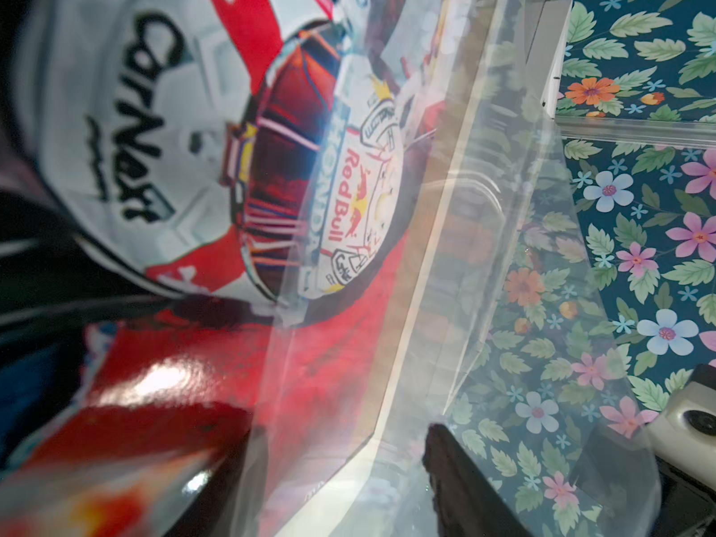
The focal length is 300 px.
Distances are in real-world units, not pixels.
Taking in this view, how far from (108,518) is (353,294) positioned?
94 mm

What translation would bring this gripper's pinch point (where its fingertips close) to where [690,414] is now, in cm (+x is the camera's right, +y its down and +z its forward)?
(23.8, 4.5, 12.2)

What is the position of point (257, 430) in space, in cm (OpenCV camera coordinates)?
(-3.3, 5.0, 9.7)

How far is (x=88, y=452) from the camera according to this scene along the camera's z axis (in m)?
0.056

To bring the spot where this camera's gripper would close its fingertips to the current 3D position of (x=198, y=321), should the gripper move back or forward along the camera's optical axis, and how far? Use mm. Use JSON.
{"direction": "back", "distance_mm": 24}

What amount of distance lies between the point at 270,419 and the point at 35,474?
0.199ft

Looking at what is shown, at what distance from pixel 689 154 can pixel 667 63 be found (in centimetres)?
22.9

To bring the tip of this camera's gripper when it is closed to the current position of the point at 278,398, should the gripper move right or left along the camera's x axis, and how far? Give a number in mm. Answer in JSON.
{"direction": "left", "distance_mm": 25}

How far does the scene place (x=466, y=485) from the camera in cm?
6.8

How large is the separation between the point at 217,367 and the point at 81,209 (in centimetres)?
4.6

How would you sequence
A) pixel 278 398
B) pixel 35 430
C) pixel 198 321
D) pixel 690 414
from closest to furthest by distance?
pixel 35 430
pixel 198 321
pixel 278 398
pixel 690 414

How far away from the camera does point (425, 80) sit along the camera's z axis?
5.23 inches

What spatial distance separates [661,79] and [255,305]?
80.3 centimetres

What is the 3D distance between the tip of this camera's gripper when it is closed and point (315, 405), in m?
0.038

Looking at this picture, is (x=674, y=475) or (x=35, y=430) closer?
(x=35, y=430)

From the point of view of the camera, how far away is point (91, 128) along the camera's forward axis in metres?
0.045

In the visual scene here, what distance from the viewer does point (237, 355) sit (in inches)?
3.25

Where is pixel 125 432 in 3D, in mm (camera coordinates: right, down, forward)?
(-49, 32, 61)

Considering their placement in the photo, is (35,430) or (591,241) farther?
(591,241)

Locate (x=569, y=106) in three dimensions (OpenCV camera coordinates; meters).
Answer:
(0.470, -0.336, 0.676)

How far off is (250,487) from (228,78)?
0.085m

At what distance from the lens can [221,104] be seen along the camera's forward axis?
60 mm

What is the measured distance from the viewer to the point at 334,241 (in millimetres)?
107

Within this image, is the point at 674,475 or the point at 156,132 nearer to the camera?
the point at 156,132

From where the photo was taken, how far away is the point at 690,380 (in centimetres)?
21.8

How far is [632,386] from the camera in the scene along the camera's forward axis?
2.108ft

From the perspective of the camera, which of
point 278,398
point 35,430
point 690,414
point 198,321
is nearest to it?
point 35,430
